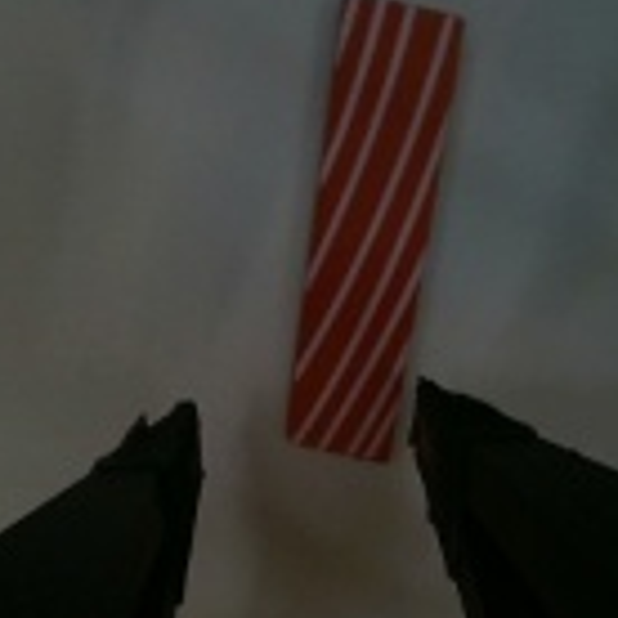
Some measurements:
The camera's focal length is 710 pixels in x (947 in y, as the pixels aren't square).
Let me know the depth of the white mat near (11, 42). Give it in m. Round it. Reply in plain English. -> About 0.15 metres from the camera.
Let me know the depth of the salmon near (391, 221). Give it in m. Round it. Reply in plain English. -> 0.16 metres.
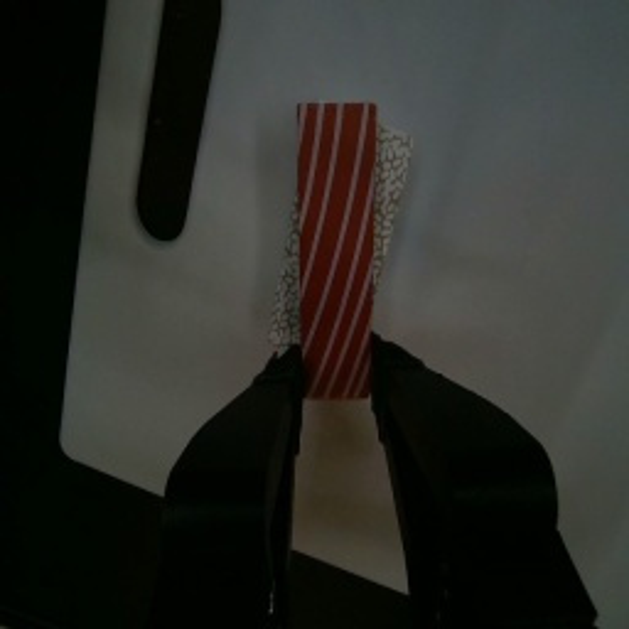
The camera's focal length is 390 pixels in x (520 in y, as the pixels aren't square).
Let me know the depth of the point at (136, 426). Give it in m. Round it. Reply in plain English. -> About 0.19 metres from the camera.
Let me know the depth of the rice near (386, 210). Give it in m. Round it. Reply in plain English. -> 0.14 metres.
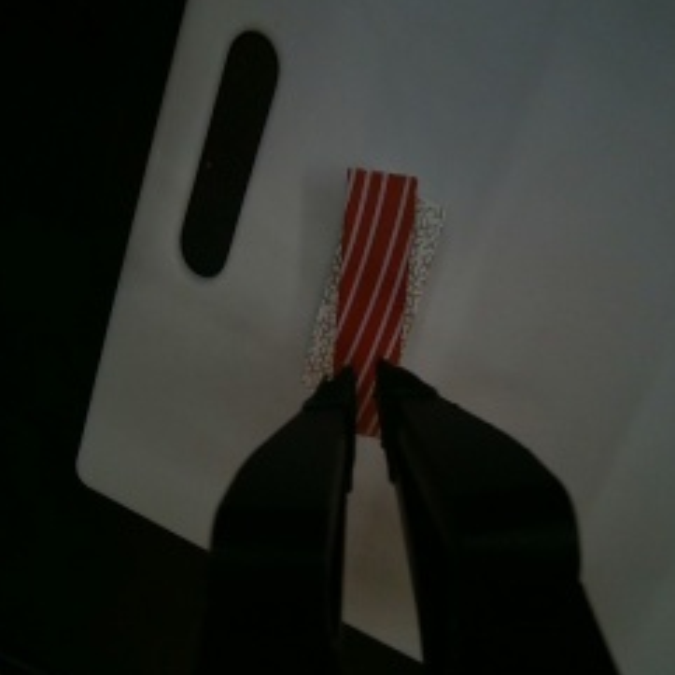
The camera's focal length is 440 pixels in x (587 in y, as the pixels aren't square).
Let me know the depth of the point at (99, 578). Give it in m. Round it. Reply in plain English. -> About 0.23 metres from the camera.
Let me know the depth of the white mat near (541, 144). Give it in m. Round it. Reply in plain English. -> 0.18 metres.
